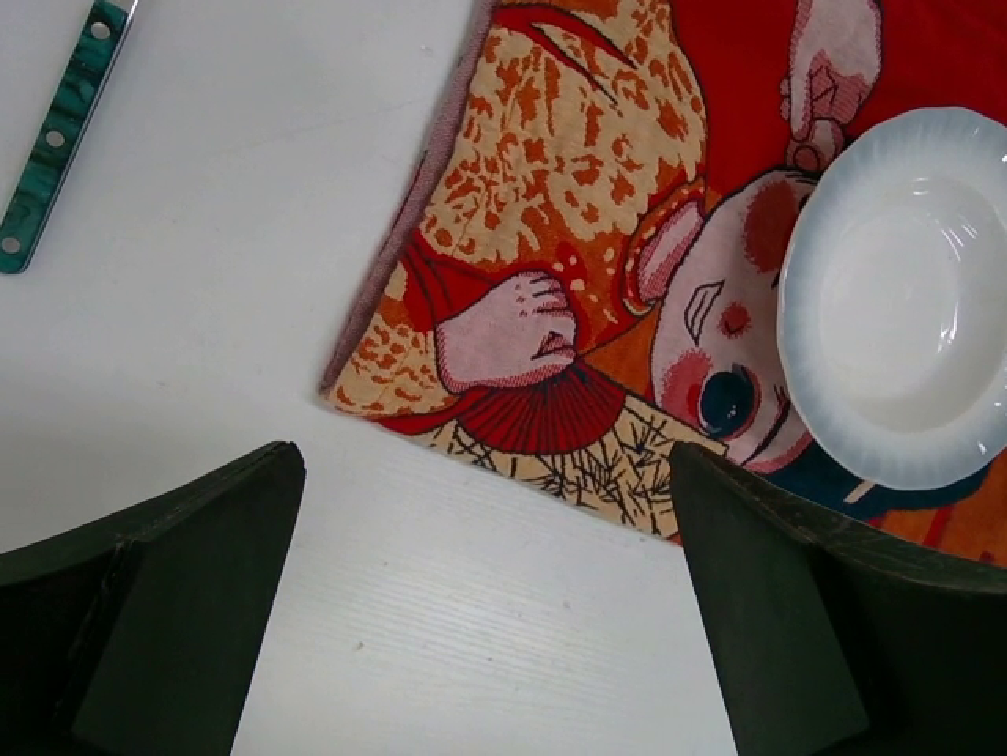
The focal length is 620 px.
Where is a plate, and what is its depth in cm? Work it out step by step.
Pixel: (892, 279)
Edge pixels: (892, 120), (892, 487)
Apparent size = 487 - 120 = 367 px
Physical size ≈ 19.5 cm
Depth = focal length · physical size / apparent size = 620 · 19.5 / 367 = 32.9 cm
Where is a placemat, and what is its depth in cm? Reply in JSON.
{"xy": [564, 315], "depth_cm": 31.1}
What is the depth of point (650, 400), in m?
0.332
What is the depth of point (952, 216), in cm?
35.6
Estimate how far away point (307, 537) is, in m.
0.298
